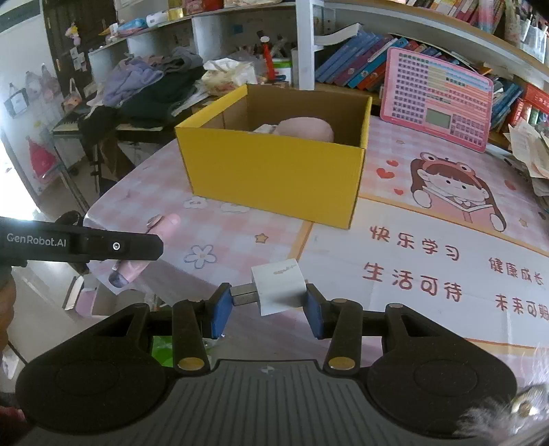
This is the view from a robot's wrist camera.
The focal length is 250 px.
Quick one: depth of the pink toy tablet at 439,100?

about 0.486 m

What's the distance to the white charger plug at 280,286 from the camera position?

about 0.131 m

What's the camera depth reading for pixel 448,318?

about 0.222 m

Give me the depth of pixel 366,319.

about 0.086 m

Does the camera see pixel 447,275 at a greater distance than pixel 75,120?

no

